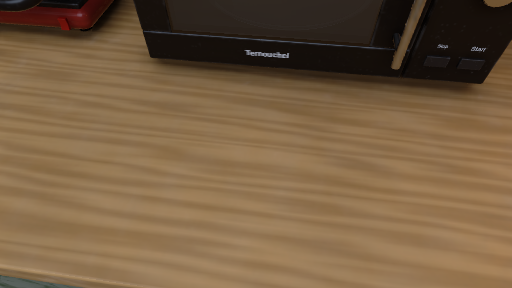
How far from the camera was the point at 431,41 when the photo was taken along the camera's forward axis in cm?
42.6

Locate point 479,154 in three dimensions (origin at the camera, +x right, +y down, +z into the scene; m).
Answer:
(0.275, 0.013, 0.406)

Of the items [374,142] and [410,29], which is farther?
[374,142]

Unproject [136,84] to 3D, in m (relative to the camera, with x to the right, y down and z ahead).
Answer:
(-0.179, -0.089, 0.494)

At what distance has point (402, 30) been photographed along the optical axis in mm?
420

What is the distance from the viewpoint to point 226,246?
13.14 inches

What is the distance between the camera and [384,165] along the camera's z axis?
1.301 feet

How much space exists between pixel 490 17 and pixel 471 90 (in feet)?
0.391

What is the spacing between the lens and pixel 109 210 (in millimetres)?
360

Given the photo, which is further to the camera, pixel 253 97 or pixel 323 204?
pixel 253 97

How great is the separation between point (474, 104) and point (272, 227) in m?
0.342

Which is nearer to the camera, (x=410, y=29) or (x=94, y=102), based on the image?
(x=410, y=29)

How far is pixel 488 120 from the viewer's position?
0.442m

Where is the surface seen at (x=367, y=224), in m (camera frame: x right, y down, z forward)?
(0.118, 0.085, 0.348)

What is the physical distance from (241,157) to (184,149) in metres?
0.073

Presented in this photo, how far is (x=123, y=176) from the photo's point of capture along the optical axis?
38.9cm

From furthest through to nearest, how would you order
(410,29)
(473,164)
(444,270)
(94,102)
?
1. (94,102)
2. (473,164)
3. (410,29)
4. (444,270)

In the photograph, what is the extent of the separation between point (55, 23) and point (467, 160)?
0.656 metres

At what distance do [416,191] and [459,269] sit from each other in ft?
0.289

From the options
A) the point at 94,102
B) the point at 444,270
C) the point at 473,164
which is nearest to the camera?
the point at 444,270

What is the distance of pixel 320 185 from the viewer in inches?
14.92

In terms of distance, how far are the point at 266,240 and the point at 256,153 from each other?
0.371 ft

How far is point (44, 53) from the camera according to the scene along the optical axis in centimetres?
54.5
